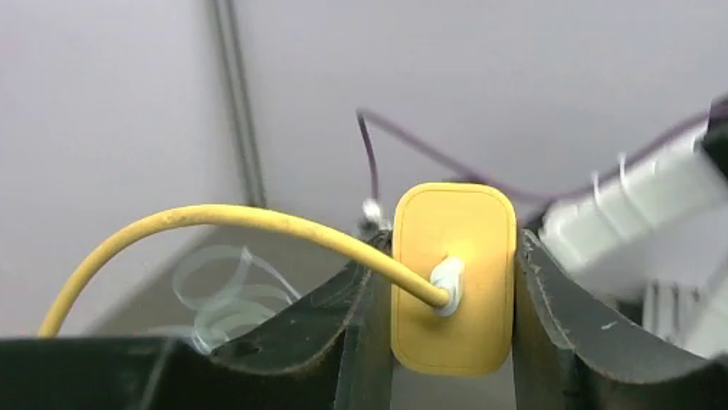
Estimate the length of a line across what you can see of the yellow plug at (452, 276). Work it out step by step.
Physical size ~ 4.3 cm
Edge pixels: (448, 375), (457, 182)
Size in pixels = sqrt((457 - 448)**2 + (375 - 182)**2) = 193 px
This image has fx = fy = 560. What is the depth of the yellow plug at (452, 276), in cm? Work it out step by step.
Depth = focal length * physical size / size in pixels = 560 * 4.3 / 193 = 12.5 cm
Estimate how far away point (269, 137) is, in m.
1.021
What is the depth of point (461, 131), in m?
0.882
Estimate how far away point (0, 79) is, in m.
0.613
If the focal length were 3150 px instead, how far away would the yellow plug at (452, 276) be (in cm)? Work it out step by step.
Depth = focal length * physical size / size in pixels = 3150 * 4.3 / 193 = 70.2 cm
